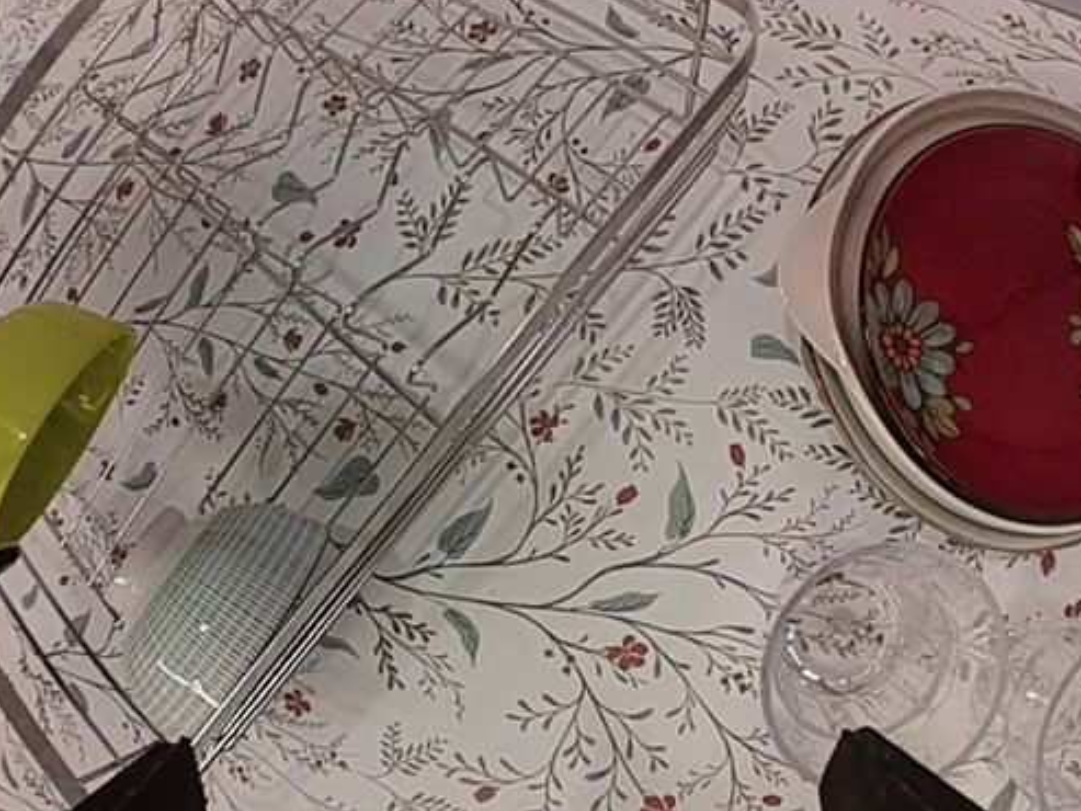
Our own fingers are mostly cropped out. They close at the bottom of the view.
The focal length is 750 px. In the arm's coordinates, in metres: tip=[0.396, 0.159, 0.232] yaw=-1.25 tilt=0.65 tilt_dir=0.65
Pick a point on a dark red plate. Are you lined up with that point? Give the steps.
Dark red plate: pixel (1029, 301)
Spot straight below the gripper: (635, 612)
Offset right in the picture ≈ 0.169 m
Offset up in the picture ≈ 0.113 m
Picture right, in the arm's axes = (cos(yaw), sin(yaw)) = (cos(-1.25), sin(-1.25)) = (0.315, -0.949)
Picture up, in the arm's axes = (-sin(yaw), cos(yaw)) = (0.949, 0.315)
Move = offset right × picture right + offset up × picture up = 0.169 × (0.315, -0.949) + 0.113 × (0.949, 0.315) = (0.160, -0.125) m
Goal = tip + move = (0.396, 0.159) + (0.160, -0.125) = (0.556, 0.034) m
Length of the move = √(0.160² + (-0.125)²) = 0.203 m
Lined up (within 0.02 m)? 0.203 ≥ 0.02, so no
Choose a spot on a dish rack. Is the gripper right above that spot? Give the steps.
Dish rack: pixel (356, 147)
Spot straight below the gripper: (635, 612)
Offset right in the picture ≈ -0.132 m
Offset up in the picture ≈ 0.236 m
Picture right, in the arm's axes = (cos(yaw), sin(yaw)) = (cos(-1.25), sin(-1.25)) = (0.315, -0.949)
Picture up, in the arm's axes = (-sin(yaw), cos(yaw)) = (0.949, 0.315)
Move = offset right × picture right + offset up × picture up = -0.132 × (0.315, -0.949) + 0.236 × (0.949, 0.315) = (0.182, 0.200) m
Goal = tip + move = (0.396, 0.159) + (0.182, 0.200) = (0.578, 0.359) m
Length of the move = √(0.182² + 0.200²) = 0.270 m
Lined up (within 0.02 m)? 0.270 ≥ 0.02, so no
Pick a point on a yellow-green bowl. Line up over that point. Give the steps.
Yellow-green bowl: pixel (25, 397)
Spot straight below the gripper: (635, 612)
Offset right in the picture ≈ -0.188 m
Offset up in the picture ≈ 0.080 m
Picture right, in the arm's axes = (cos(yaw), sin(yaw)) = (cos(-1.25), sin(-1.25)) = (0.315, -0.949)
Picture up, in the arm's axes = (-sin(yaw), cos(yaw)) = (0.949, 0.315)
Move = offset right × picture right + offset up × picture up = -0.188 × (0.315, -0.949) + 0.080 × (0.949, 0.315) = (0.017, 0.204) m
Goal = tip + move = (0.396, 0.159) + (0.017, 0.204) = (0.413, 0.363) m
Length of the move = √(0.017² + 0.204²) = 0.205 m
Lined up to begin with (within 0.02 m)? 0.205 ≥ 0.02, so no
